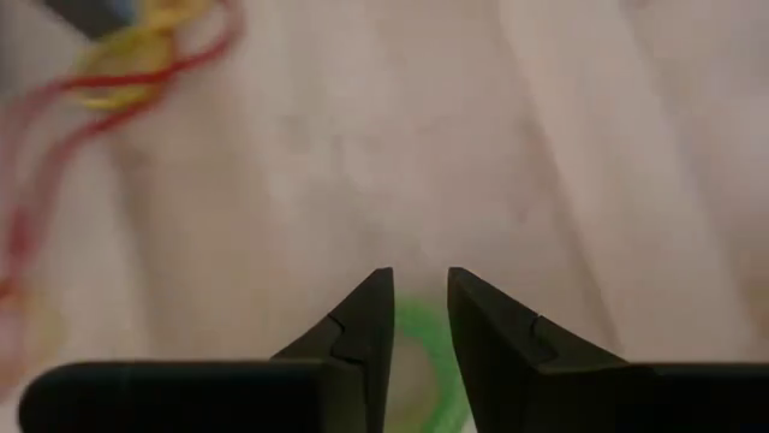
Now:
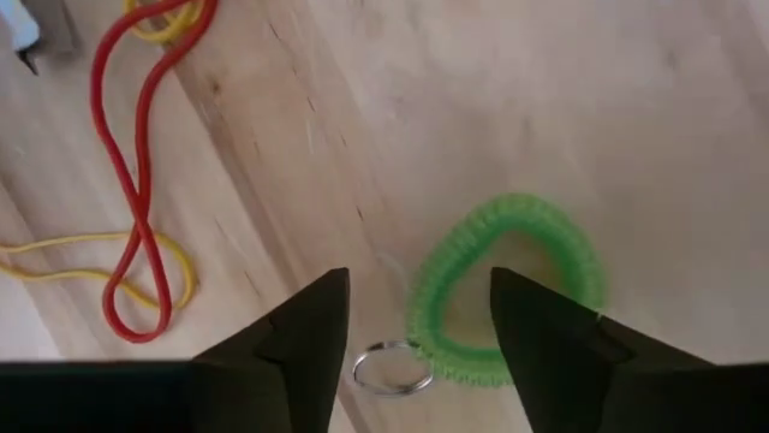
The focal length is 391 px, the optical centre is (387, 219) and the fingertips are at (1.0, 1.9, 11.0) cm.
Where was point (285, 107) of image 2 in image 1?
[207, 191]
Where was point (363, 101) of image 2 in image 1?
[279, 201]
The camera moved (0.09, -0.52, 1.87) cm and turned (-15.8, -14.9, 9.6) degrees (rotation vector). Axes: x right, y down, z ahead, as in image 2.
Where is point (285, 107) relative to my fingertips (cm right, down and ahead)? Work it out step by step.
In image 1: (207, 191)
Lens distortion: small
Without the rotation = (207, 191) rotated by (15.8, 14.9, -9.6) degrees = (303, 107)
Shift in x = 303 - 285 = 18 px
Pixels from centre = 303 - 387 = -84 px
Depth = (focal length * move right - pixels from centre * move ahead) / shift = (391 * 0.09 - (-84) * 1.87) / 18 = (35.19 - (-157.08)) / 18 = 192.27 / 18 = 10.7 cm
Right of the camera = (x - centre x) * depth / focal length = (285 - 387) * 10.7 / 391 = -2.8 cm
Down from the camera = (y - centre y) * depth / focal length = (107 - 219) * 10.7 / 391 = -3.1 cm
Offset = (right, down, depth) - fingertips = (-2.8, -3.1, 10.7) - (1.0, 1.9, 11.0) = (-3.8, -5.0, -0.3) cm
If I closed now, would that point be between the fingertips? no
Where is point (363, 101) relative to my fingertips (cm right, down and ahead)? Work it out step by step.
In image 1: (279, 201)
Lens distortion: small
Without the rotation = (279, 201) rotated by (15.8, 14.9, -9.6) degrees = (370, 102)
Shift in x = 370 - 363 = 7 px, too small to triangulate
Estimated depth ~ 11.1 cm
Right of the camera = (x - centre x) * depth / focal length = (363 - 387) * 11.1 / 391 = -0.7 cm
Down from the camera = (y - centre y) * depth / focal length = (101 - 219) * 11.1 / 391 = -3.3 cm
Offset = (right, down, depth) - fingertips = (-0.7, -3.3, 11.1) - (1.0, 1.9, 11.0) = (-1.7, -5.2, 0.1) cm
If I closed now, would that point be between the fingertips? no
